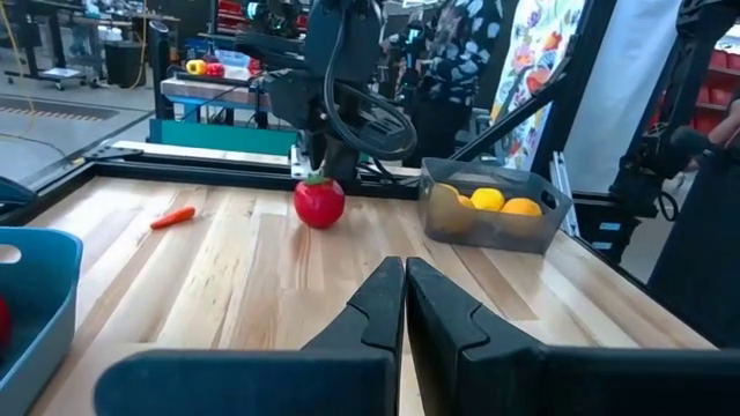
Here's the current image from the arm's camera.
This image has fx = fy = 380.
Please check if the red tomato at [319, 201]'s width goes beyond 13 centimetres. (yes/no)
no

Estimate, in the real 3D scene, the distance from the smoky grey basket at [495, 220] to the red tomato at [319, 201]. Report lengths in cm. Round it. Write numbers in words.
twenty-four centimetres

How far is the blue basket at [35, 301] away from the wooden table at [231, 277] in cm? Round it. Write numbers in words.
fifteen centimetres

